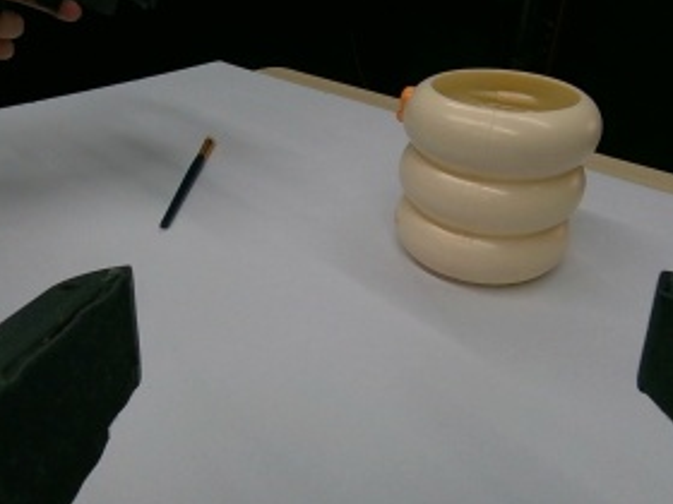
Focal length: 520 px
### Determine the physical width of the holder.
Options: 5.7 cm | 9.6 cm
9.6 cm

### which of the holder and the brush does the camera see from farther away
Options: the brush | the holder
the brush

